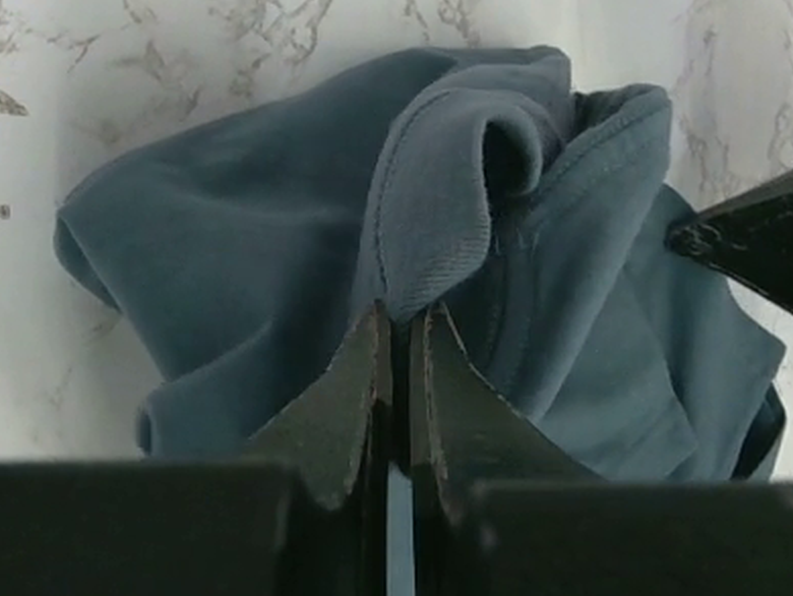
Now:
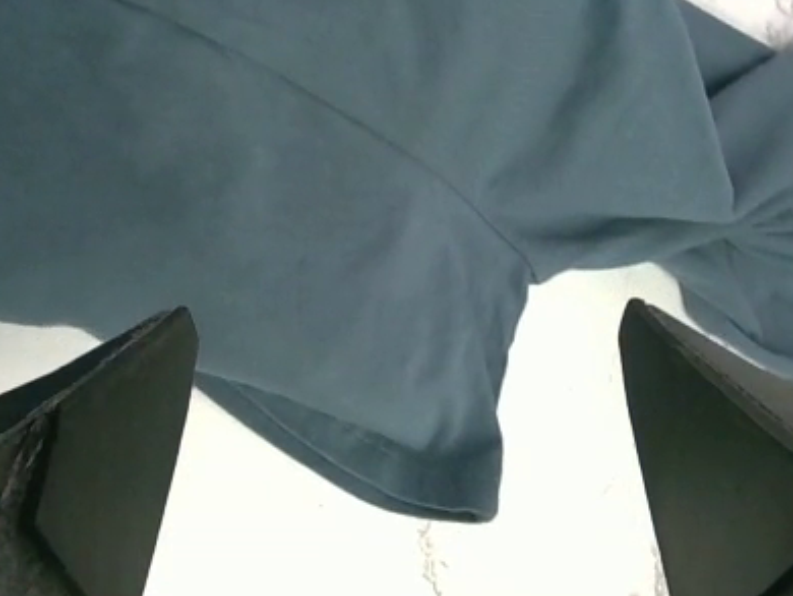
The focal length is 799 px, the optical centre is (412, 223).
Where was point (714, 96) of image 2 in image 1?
out of view
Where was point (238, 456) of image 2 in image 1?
hidden
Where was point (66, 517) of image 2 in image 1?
on the gripper
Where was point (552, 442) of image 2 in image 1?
hidden
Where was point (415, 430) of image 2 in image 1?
hidden
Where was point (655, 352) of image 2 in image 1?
on the gripper
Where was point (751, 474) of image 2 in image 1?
on the gripper
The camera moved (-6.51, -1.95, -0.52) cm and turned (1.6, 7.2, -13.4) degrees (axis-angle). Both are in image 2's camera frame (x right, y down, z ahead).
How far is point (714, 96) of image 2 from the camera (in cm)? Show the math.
Same point in image 1: out of view, so can't triangulate
Depth ~ 38.3 cm
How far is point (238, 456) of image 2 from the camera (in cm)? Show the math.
Same point in image 1: hidden, so can't triangulate
Depth ~ 27.1 cm
